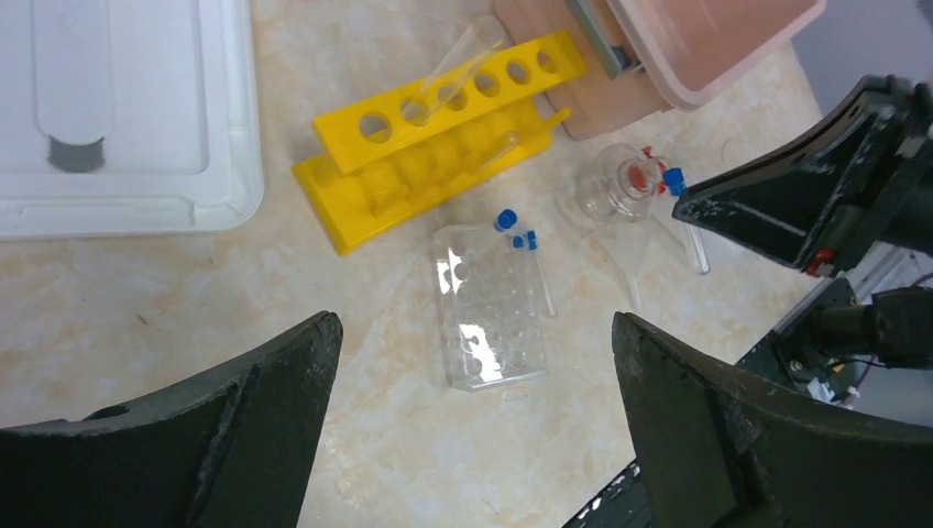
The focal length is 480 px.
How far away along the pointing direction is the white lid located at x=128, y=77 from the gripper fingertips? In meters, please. about 0.226 m
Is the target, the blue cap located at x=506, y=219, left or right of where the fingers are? right
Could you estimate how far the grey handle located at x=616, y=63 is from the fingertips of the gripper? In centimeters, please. about 28.2 cm
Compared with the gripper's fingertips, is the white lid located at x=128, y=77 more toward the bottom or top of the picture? top
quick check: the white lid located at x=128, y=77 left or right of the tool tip left
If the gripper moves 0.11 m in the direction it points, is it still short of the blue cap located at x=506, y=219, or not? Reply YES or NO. YES
